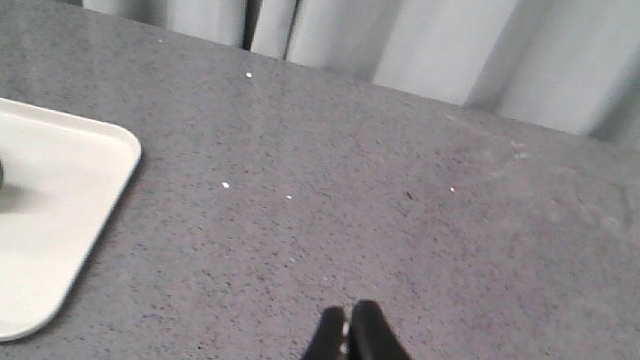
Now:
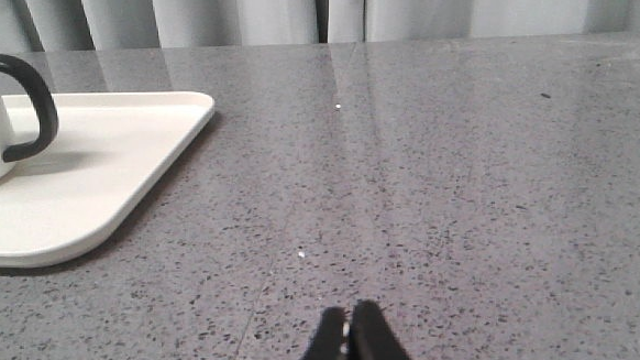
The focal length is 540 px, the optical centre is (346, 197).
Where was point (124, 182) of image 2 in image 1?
[60, 238]
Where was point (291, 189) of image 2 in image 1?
[200, 275]
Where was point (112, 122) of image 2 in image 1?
[43, 141]
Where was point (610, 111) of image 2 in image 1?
[446, 228]
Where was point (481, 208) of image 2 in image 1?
hidden
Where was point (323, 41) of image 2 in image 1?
[248, 43]
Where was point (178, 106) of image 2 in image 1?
[107, 134]
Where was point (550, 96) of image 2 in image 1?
[412, 197]
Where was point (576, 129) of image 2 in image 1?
[417, 245]
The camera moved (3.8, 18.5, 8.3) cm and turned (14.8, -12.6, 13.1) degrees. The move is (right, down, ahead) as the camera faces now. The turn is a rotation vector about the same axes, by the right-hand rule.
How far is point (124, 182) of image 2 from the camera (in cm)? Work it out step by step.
Match in image 1: (60, 238)
Lens distortion: small
Corrected for the turn = (60, 238) rotated by (-14.8, 12.6, -13.1) degrees = (216, 425)
Disparity in y = 425 − 182 = 243 px
Pixels from centre = 425 − 197 = 228 px
Depth = (focal length × move down − pixels from centre × move ahead) ÷ disparity = (540 × 18.5 − 228 × 8.3) ÷ 243 = (9990 − 1892.4) ÷ 243 = 8097.6 ÷ 243 = 33.3 cm
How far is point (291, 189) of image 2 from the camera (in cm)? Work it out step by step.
Match in image 1: (200, 275)
Lens distortion: small
Corrected for the turn = (200, 275) rotated by (-14.8, 12.6, -13.1) degrees = (354, 441)
Disparity in y = 441 − 189 = 252 px
Pixels from centre = 441 − 197 = 244 px
Depth = (focal length × move down − pixels from centre × move ahead) ÷ disparity = (540 × 18.5 − 244 × 8.3) ÷ 252 = (9990 − 2025.2) ÷ 252 = 7964.8 ÷ 252 = 31.6 cm
